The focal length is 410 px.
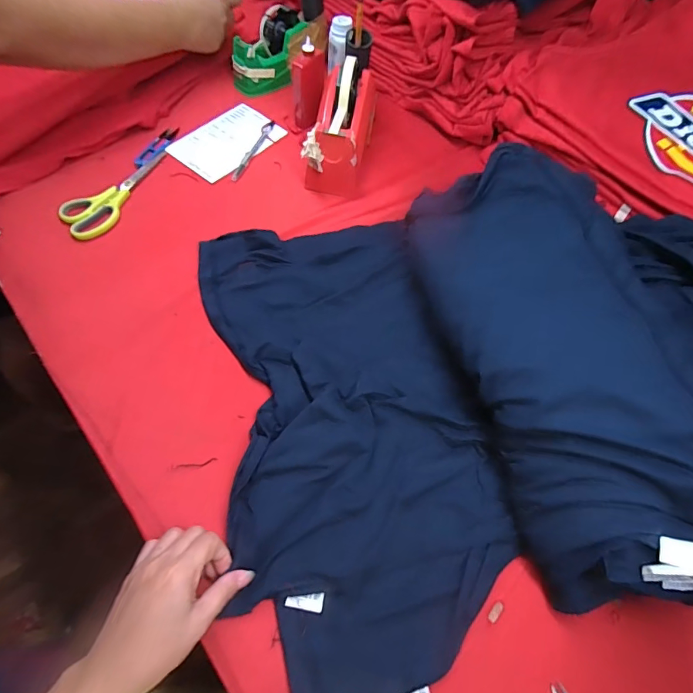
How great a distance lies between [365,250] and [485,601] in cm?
41.8

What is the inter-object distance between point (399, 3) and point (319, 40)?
0.144 metres

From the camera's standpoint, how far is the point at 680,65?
0.561m

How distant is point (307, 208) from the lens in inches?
23.48

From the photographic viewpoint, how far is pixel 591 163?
1.881 feet

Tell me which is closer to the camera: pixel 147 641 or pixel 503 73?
pixel 147 641

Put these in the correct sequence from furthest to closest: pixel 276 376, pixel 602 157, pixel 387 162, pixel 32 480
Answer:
pixel 32 480 > pixel 387 162 > pixel 602 157 > pixel 276 376

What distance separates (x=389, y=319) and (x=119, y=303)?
0.327 metres

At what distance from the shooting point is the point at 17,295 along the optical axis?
0.488 m

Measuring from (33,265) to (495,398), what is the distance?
563 millimetres

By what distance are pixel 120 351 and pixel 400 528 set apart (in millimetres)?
358

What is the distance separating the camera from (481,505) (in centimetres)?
40.5

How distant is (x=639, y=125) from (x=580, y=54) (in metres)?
0.133

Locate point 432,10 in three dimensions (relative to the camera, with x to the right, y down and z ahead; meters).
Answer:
(0.123, -0.480, 0.587)

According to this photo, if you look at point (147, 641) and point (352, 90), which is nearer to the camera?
point (147, 641)

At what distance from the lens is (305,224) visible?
1.900ft

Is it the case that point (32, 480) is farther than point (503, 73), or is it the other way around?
point (32, 480)

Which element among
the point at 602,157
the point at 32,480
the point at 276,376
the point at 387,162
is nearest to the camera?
the point at 276,376

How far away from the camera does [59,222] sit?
0.551m

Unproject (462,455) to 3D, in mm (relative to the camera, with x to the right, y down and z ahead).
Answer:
(121, 114, 430)

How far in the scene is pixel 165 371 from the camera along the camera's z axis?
18.32 inches

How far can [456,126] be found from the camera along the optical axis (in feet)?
2.172

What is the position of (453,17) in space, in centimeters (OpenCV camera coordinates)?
(15.1, -46.2, 57.8)
